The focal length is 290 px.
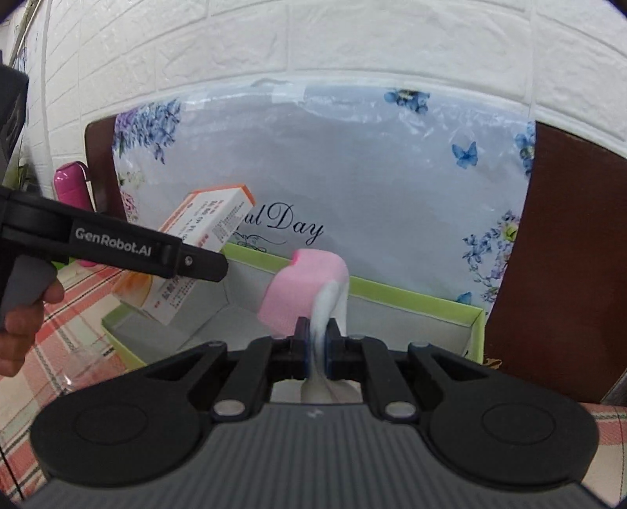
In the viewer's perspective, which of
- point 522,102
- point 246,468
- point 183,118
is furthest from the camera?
point 183,118

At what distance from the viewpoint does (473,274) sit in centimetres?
20.2

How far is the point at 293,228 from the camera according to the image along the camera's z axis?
256 millimetres

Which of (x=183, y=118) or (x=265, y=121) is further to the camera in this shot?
(x=183, y=118)

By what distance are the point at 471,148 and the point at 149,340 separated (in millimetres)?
311

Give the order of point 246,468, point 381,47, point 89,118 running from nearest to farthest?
point 246,468, point 381,47, point 89,118

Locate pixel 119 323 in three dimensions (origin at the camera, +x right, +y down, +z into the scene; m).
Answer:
(-0.169, 0.060, 0.206)

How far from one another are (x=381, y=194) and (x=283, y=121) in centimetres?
9.6

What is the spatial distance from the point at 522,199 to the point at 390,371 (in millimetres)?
169

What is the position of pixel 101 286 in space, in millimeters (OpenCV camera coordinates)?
(-339, 53, 372)

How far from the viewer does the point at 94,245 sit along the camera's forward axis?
0.281 feet

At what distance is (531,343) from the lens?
0.200 metres

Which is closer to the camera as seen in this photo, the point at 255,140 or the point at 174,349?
the point at 255,140

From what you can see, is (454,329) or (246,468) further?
(454,329)

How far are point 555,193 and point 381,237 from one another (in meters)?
0.141

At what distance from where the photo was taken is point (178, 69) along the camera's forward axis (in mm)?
259

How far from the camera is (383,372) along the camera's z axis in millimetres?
72

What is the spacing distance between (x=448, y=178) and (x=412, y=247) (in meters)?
0.061

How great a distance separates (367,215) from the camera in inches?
8.70

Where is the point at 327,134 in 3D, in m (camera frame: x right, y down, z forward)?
(0.010, -0.090, 0.206)

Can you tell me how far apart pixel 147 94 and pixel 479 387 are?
0.424 metres

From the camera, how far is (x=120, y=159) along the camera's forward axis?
0.328 m

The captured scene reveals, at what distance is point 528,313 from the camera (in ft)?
0.629
